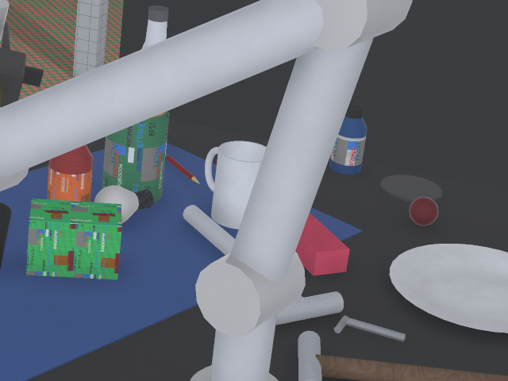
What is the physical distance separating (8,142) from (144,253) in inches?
23.28

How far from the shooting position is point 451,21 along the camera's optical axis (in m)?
2.126

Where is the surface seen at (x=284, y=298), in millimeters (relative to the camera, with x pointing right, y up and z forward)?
(32, -111, 1388)

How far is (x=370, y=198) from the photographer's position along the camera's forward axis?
2.055 meters

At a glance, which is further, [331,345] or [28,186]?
[28,186]

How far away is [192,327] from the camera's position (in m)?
1.631

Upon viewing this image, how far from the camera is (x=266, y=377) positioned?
143.7 centimetres

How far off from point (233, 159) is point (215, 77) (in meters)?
0.637

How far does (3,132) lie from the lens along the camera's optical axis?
1.220 meters

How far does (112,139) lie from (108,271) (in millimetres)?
252

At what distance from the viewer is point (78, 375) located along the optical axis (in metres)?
1.505

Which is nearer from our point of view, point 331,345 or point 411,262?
point 331,345

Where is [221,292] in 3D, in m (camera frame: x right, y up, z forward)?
(-0.034, -0.104, 1.373)

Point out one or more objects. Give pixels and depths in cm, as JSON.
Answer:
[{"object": "coaster", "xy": [410, 187], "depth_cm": 210.1}, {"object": "box", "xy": [74, 239], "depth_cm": 168.4}]

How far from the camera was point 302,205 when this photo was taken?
1326 mm

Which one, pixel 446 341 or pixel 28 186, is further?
pixel 28 186

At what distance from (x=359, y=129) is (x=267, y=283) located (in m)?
0.781

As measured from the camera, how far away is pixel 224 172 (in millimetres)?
1872
